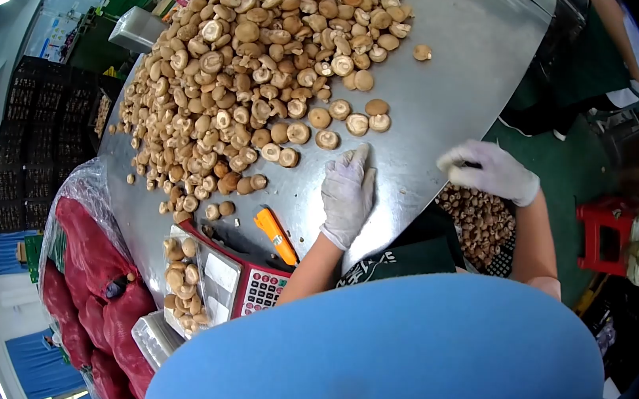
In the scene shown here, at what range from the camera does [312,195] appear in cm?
48.1

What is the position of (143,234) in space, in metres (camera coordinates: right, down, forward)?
(-0.613, 0.118, 0.681)

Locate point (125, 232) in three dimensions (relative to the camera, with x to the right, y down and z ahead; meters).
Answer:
(-0.769, 0.129, 0.737)

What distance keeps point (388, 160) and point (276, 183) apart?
231 millimetres

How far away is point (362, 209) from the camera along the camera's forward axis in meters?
0.38

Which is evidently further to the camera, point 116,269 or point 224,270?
point 116,269

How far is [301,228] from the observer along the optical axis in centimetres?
49.0

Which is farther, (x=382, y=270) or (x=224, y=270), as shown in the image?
(x=224, y=270)

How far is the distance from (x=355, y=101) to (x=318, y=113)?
3.16 inches

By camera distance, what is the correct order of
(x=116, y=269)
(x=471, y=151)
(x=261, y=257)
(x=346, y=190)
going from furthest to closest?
(x=116, y=269), (x=261, y=257), (x=346, y=190), (x=471, y=151)

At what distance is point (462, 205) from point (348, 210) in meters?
0.86

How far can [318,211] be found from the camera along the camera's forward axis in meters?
0.48

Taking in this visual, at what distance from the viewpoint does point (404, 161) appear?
415 mm

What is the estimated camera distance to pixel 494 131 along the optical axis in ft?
3.08

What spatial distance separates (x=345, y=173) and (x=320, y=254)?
13.7 cm

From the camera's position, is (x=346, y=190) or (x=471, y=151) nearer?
(x=471, y=151)

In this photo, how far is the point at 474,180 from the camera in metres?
0.29

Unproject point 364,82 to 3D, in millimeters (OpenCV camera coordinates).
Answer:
(86, -218, 414)

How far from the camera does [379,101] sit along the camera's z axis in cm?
40.8

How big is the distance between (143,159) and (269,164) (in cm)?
50.1

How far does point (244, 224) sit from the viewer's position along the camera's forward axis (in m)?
0.53

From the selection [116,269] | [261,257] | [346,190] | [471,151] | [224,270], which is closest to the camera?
[471,151]

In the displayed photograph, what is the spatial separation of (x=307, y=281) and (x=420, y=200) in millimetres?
241
